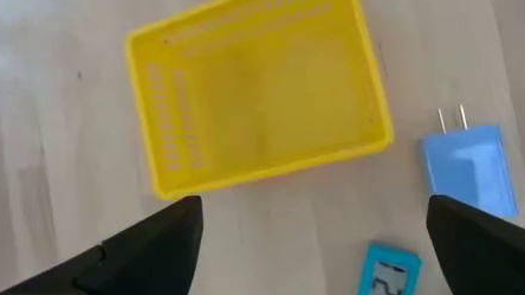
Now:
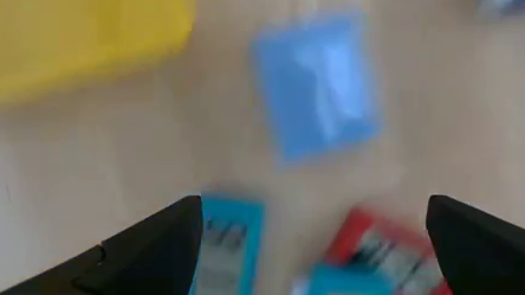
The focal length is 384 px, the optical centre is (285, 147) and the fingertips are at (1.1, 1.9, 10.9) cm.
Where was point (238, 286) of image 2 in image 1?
out of view
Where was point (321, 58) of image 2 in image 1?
[474, 153]
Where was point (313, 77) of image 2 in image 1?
[468, 167]
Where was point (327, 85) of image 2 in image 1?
[479, 174]
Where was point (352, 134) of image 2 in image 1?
[498, 211]
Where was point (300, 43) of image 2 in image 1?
[459, 143]
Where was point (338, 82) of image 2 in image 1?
[488, 172]
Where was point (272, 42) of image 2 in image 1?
[438, 141]
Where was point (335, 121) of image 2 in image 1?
[484, 200]
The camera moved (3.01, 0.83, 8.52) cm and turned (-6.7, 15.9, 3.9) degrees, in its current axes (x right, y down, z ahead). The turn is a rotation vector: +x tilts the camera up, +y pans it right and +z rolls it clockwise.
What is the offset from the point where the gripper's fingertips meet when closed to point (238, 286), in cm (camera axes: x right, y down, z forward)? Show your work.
Same point in image 1: out of view, so can't triangulate
Depth ~ 18.8 cm
Right of the camera = (x - centre x) * depth / focal length = (238 - 285) * 18.8 / 384 = -2.3 cm
Down from the camera = (y - centre y) * depth / focal length = (286 - 147) * 18.8 / 384 = 6.8 cm
Offset = (right, down, depth) - fingertips = (-2.3, 6.8, 18.8) - (1.1, 1.9, 10.9) = (-3.4, 4.9, 7.9) cm
Between the fingers? no
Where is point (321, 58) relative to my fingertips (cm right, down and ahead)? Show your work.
Same point in image 1: (474, 153)
Lens distortion: small
With the camera's turn undone = (474, 153) rotated by (6.7, -15.9, -3.9) degrees = (354, 101)
Parallax in y = 101 - 58 = 43 px
Pixels from centre = 101 - 147 = -46 px
Depth = (focal length * move down - pixels from centre * move ahead) / parallax = (384 * 0.83 - (-46) * 8.52) / 43 = (318.72 - (-391.92)) / 43 = 710.64 / 43 = 16.5 cm
Right of the camera = (x - centre x) * depth / focal length = (321 - 285) * 16.5 / 384 = 1.5 cm
Down from the camera = (y - centre y) * depth / focal length = (58 - 147) * 16.5 / 384 = -3.8 cm
Offset = (right, down, depth) - fingertips = (1.5, -3.8, 16.5) - (1.1, 1.9, 10.9) = (0.4, -5.7, 5.6) cm
Between the fingers? no
